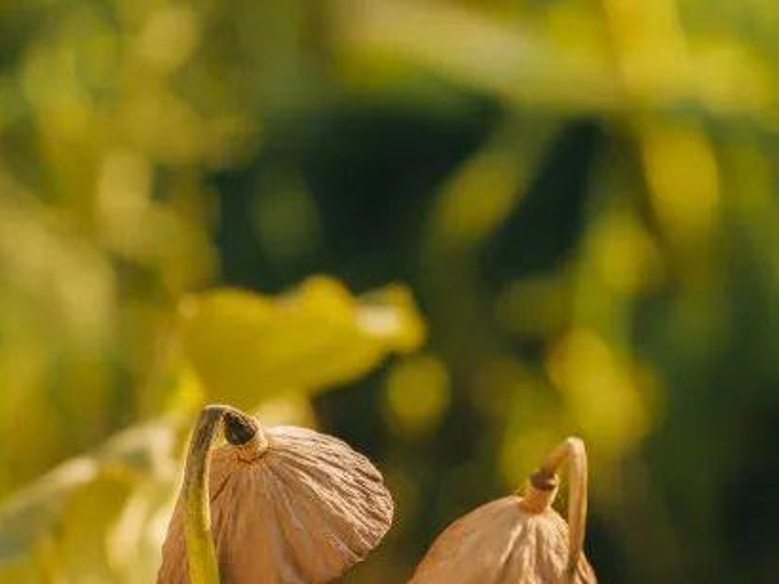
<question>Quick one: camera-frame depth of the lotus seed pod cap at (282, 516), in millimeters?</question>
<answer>947</answer>
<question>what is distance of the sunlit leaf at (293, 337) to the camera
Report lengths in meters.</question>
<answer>1.494</answer>
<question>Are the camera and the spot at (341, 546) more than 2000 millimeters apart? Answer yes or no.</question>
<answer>No.</answer>
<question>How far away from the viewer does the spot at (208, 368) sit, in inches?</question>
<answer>59.5</answer>
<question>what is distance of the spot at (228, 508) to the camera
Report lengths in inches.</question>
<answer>37.8</answer>
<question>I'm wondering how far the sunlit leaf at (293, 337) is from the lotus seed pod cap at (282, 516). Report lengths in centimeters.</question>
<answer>55.3</answer>
